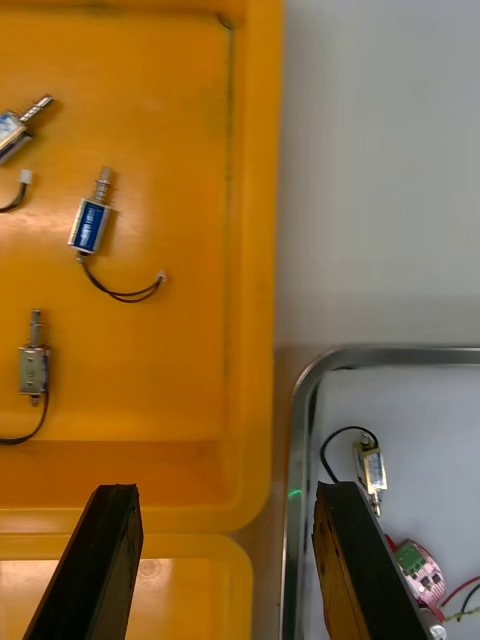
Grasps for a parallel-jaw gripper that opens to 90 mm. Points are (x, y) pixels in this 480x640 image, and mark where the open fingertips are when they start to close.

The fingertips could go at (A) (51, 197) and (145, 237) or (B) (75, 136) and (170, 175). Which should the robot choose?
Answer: A

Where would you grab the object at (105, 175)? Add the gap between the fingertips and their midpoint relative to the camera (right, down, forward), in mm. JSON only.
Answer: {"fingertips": [[69, 201], [128, 222]], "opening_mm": 37, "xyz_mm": [-80, -60, 239]}

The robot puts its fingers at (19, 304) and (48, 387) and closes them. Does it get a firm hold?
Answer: No

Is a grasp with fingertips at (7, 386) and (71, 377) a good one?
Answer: Yes

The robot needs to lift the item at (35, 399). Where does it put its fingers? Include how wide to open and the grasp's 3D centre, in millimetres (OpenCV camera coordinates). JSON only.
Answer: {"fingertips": [[7, 358], [67, 359]], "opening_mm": 38, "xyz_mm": [-123, 31, 249]}

